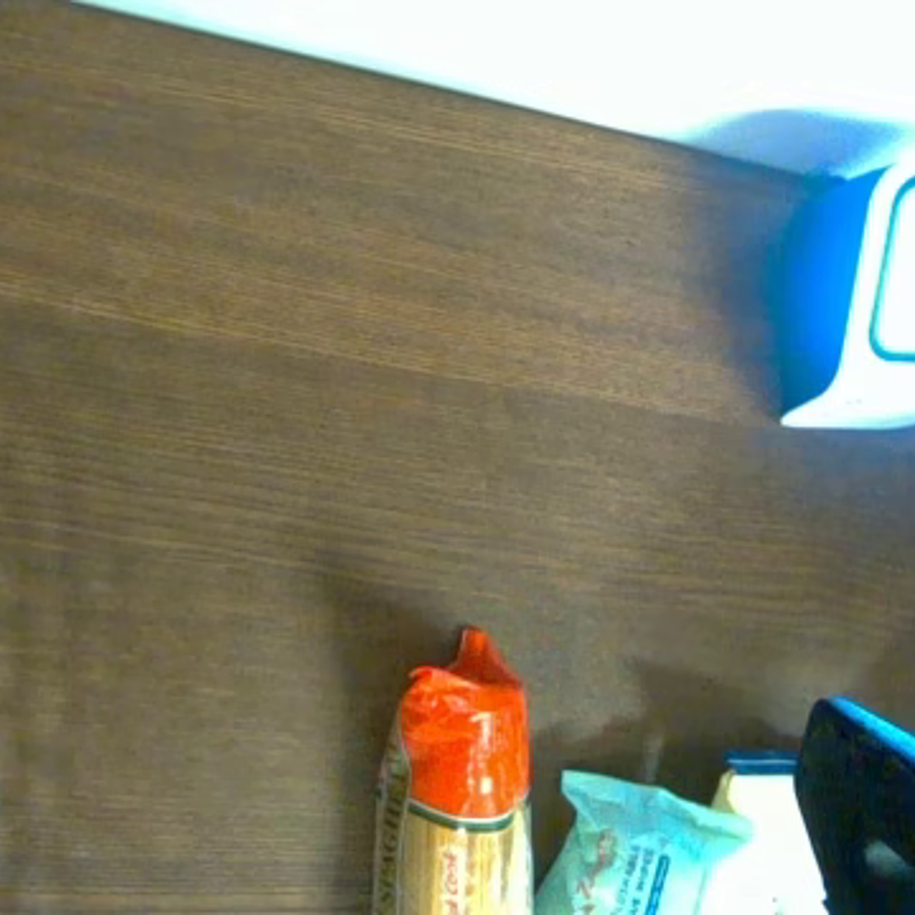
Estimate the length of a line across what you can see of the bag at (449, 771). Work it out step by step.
Actual span: about 6.2 cm
Edges: (382, 771), (529, 771)
Apparent span = 529 - 382 = 147 px
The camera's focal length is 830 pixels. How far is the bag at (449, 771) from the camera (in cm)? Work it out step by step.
Depth = focal length * actual span / apparent span = 830 * 6.2 / 147 = 35.0 cm
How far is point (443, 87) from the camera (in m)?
0.432
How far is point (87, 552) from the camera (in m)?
0.367
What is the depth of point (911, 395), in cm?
40.2
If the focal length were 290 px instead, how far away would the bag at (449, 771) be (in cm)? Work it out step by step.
Depth = focal length * actual span / apparent span = 290 * 6.2 / 147 = 12.2 cm
